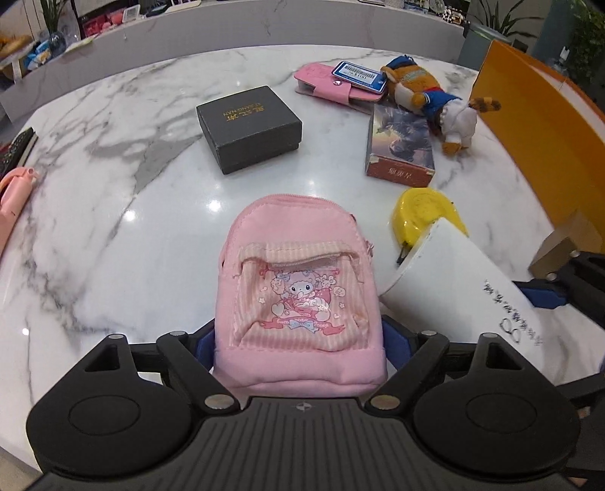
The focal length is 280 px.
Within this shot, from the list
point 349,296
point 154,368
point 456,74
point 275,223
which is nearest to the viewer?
point 154,368

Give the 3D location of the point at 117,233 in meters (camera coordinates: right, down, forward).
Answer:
(-0.149, -0.011, 0.192)

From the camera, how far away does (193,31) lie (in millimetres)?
1097

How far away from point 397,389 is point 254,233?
100mm

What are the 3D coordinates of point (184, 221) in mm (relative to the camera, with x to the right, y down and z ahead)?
(-88, -19, 199)

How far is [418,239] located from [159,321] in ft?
0.58

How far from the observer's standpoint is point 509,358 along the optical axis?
0.208 feet

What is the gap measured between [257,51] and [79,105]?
309 mm

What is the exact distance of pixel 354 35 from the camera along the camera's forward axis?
1.20m

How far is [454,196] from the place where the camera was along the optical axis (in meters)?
0.22

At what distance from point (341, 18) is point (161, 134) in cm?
144.2

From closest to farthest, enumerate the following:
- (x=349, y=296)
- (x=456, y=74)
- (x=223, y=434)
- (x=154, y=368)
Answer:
(x=223, y=434) → (x=154, y=368) → (x=349, y=296) → (x=456, y=74)

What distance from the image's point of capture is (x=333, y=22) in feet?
3.73

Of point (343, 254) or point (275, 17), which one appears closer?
point (343, 254)

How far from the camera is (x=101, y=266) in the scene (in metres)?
0.18

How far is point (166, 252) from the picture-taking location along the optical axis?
0.18 m

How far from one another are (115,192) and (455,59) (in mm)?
1915

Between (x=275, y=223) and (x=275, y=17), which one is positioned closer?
(x=275, y=223)

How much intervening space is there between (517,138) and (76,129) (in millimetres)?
573

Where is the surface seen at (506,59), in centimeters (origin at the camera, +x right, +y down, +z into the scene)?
(25.0, -22.9, 21.2)

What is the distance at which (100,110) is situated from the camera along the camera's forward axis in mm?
289

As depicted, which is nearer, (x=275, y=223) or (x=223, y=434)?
(x=223, y=434)

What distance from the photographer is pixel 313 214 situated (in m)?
0.15
